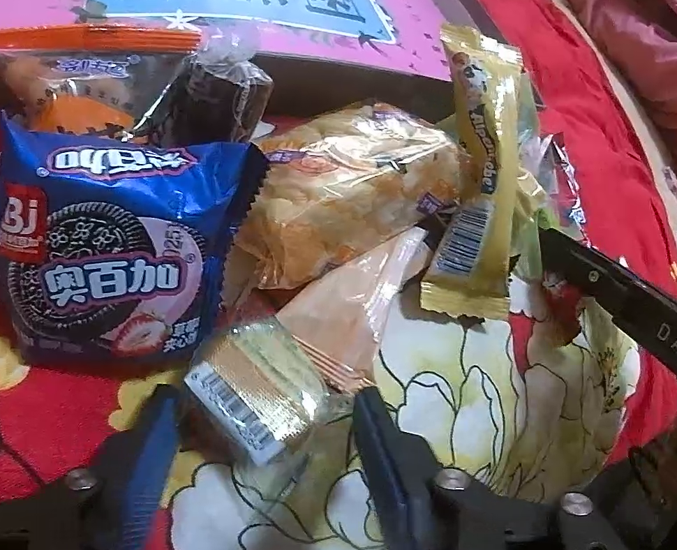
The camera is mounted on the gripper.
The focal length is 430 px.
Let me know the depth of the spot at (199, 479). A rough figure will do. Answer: 10 centimetres.
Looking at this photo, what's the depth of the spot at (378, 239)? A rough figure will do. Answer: 15 centimetres.
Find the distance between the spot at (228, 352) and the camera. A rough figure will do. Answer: 11 centimetres.
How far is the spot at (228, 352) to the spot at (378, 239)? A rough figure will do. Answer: 7 centimetres.
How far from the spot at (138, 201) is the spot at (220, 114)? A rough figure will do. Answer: 4 centimetres.
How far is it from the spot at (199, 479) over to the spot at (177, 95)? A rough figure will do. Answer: 11 centimetres.
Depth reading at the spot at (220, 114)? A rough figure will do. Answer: 12 centimetres.
